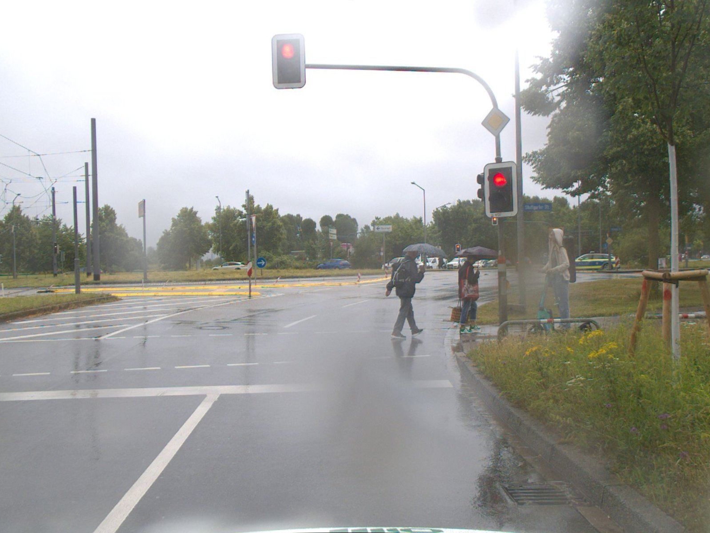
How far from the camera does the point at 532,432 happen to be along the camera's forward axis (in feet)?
20.0

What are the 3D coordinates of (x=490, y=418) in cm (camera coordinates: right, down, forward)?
(162, 173, 859)

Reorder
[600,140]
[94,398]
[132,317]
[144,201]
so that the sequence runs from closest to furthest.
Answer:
[94,398], [132,317], [600,140], [144,201]

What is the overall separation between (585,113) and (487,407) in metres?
17.6

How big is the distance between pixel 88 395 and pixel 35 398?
537 mm

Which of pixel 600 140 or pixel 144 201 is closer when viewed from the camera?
pixel 600 140

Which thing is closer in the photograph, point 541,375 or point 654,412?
point 654,412

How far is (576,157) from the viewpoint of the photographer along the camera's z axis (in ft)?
70.8

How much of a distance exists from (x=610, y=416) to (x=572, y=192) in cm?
2104

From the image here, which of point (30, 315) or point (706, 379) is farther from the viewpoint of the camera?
point (30, 315)

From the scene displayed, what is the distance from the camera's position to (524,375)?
714 cm

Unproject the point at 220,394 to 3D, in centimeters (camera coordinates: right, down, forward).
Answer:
(-152, 138, 809)

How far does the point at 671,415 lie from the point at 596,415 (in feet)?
1.83

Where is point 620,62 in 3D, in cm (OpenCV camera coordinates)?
(249, -182, 673)

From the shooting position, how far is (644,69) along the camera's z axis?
6667 mm

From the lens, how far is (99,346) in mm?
12200

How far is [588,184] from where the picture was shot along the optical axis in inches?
959

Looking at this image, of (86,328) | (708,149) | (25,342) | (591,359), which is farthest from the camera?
(708,149)

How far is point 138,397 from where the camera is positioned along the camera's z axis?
799 cm

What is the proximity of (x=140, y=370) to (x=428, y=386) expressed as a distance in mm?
3936

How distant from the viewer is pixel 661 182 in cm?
2370

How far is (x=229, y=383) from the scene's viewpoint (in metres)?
8.71

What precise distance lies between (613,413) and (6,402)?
6232mm
